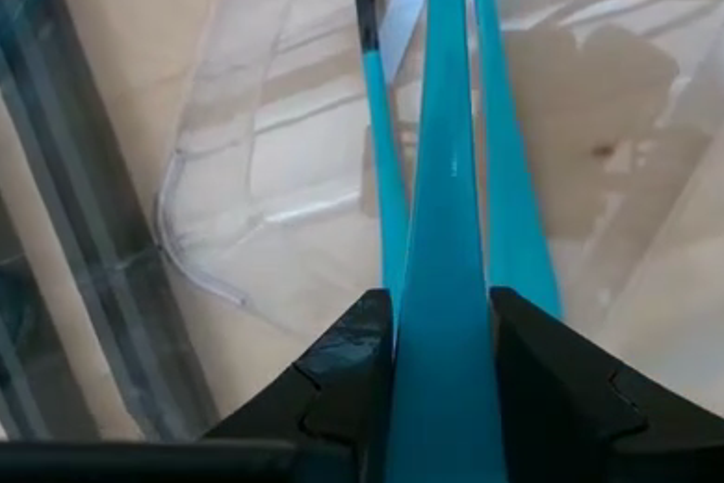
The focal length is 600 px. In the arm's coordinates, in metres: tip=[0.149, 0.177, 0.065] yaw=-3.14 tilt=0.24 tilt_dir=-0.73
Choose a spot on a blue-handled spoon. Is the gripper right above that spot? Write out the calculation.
Blue-handled spoon: pixel (437, 233)
Where the gripper would land: (428, 323)
Gap right in the image ~ 0.003 m
Gap up in the image ~ 0.020 m
Image right, in the arm's axes = (cos(yaw), sin(yaw)) = (cos(-3.14), sin(-3.14)) = (-1.000, -0.002)
Image up, in the arm's axes = (-sin(yaw), cos(yaw)) = (0.002, -1.000)
Move = gap right * image right + gap up * image up = 0.003 * (-1.000, -0.002) + 0.020 * (0.002, -1.000) = (-0.003, -0.020) m
New position = tip + move = (0.149, 0.177) + (-0.003, -0.020) = (0.146, 0.157) m
Length of the move = sqrt((-0.003)**2 + (-0.020)**2) = 0.02022 m
Lined up (within 0.02 m)? 0.02022 >= 0.02, so no
